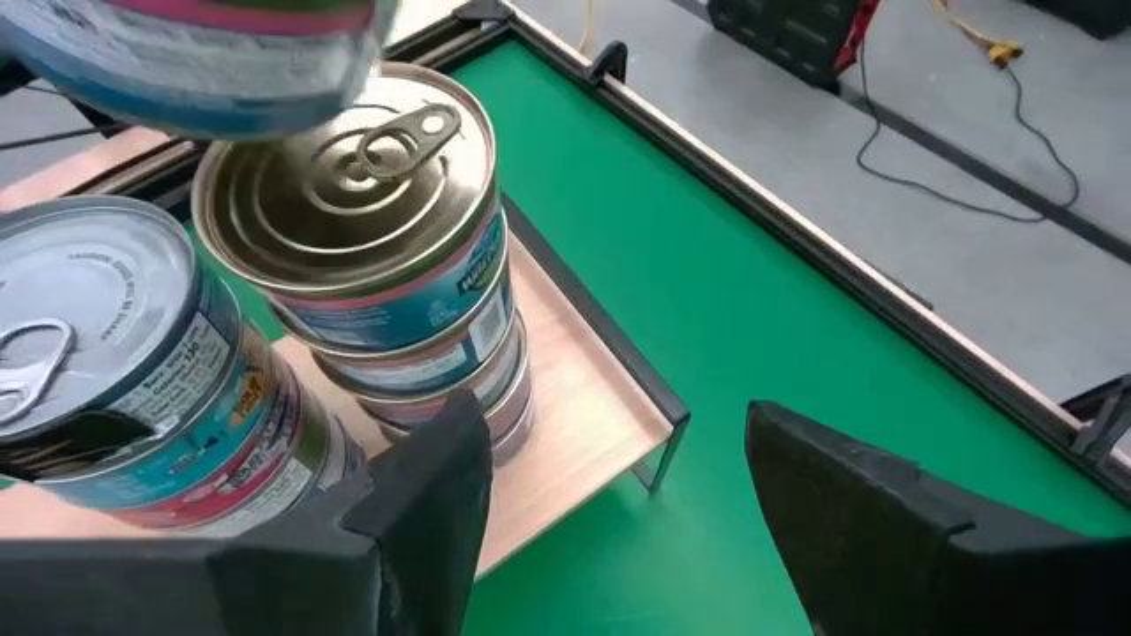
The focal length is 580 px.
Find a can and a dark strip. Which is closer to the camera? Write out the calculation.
Can: pixel (347, 212), depth ≈ 16.1 cm
Dark strip: pixel (1070, 219), depth ≈ 171.6 cm
Comparison: 16.1 < 171.6
Answer: can
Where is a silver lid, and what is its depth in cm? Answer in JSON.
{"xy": [96, 249], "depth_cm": 17.8}
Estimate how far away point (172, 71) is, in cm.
10.2
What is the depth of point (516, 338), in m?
0.250
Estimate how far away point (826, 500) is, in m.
0.079
